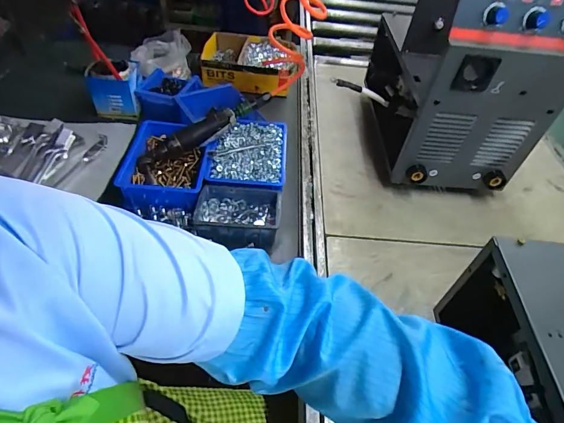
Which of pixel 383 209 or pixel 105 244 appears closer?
pixel 105 244

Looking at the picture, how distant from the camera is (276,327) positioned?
0.864ft

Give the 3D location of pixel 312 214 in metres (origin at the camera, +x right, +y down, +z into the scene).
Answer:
(0.062, 0.006, 0.734)

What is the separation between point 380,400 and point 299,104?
773mm

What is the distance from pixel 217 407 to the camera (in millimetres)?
591

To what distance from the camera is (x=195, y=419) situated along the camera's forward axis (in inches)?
21.14

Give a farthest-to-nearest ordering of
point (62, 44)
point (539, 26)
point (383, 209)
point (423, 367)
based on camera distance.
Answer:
point (62, 44) > point (383, 209) > point (539, 26) > point (423, 367)

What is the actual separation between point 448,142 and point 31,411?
70.0 centimetres

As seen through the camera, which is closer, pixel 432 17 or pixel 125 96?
pixel 432 17

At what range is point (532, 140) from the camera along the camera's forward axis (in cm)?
67.1

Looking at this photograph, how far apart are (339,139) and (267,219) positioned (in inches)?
13.49

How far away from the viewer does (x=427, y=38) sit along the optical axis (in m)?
0.725

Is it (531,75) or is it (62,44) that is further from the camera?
(62,44)

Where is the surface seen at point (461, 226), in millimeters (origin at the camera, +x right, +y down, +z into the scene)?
(361, 31, 726)

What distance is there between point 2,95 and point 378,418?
4.949 ft

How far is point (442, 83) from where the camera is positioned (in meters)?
0.587

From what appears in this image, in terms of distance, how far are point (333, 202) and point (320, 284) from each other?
1.552 ft

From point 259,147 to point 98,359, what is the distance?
0.551 m

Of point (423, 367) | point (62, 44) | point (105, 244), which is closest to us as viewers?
point (105, 244)

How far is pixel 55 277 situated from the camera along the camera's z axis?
18.9cm

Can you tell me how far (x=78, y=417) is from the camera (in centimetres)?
19.7

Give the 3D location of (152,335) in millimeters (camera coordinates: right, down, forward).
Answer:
(-85, 81, 236)

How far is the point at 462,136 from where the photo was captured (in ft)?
2.181
